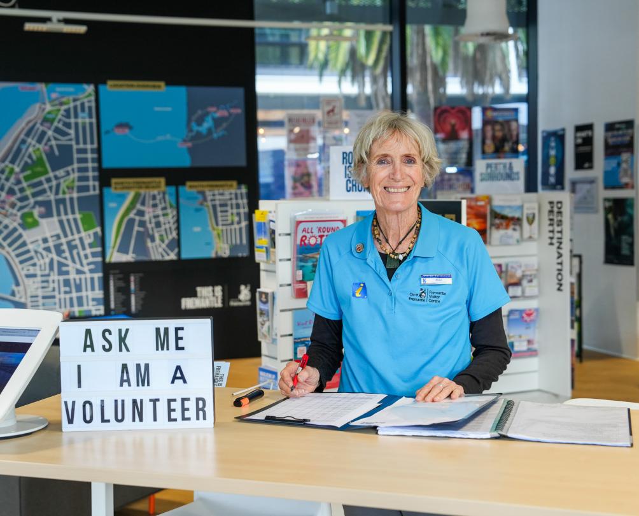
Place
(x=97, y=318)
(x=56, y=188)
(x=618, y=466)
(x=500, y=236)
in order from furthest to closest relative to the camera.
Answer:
1. (x=56, y=188)
2. (x=500, y=236)
3. (x=97, y=318)
4. (x=618, y=466)

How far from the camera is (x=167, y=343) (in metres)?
1.95

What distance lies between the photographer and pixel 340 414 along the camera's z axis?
199 cm

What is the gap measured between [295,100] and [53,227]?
2.63m

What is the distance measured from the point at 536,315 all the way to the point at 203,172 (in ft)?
10.9

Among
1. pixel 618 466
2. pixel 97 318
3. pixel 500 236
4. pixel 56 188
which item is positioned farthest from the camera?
pixel 56 188

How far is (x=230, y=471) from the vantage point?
1.64 meters

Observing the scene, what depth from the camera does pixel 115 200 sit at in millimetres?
7105

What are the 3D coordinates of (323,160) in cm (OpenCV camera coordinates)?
(4, -97, 782)

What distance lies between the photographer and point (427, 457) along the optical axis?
1680mm

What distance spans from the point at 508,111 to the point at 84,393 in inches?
280

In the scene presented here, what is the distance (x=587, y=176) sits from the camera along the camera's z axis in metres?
7.68

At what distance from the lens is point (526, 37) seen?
8438mm

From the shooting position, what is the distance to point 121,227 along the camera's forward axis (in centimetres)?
713

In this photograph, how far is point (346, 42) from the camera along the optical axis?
793 cm

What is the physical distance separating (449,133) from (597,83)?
1508mm

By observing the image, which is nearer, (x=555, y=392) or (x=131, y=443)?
(x=131, y=443)

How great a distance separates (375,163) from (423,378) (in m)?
0.65

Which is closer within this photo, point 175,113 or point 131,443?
point 131,443

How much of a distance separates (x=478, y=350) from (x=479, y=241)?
1.07 ft

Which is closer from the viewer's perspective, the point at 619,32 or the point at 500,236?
the point at 500,236

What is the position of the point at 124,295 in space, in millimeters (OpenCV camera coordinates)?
(-1795, 343, 7180)

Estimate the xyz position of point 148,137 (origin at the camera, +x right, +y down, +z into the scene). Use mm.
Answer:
(-1562, -1103, 7133)
